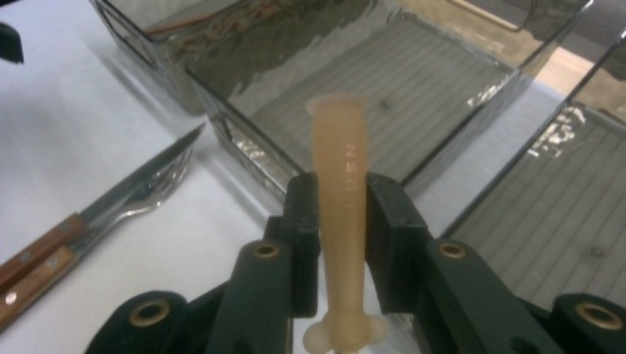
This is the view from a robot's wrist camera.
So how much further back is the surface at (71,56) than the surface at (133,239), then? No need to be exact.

4 inches.

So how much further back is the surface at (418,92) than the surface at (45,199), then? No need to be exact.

2 inches.

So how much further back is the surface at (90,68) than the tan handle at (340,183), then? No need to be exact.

9 inches.

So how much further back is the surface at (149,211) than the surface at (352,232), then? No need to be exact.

6 inches.

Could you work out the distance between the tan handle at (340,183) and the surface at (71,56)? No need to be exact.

15 inches.

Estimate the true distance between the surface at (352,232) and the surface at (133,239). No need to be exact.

8 inches.

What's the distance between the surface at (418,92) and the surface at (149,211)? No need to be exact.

10 inches.

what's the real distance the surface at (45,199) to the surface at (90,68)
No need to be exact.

6 inches.

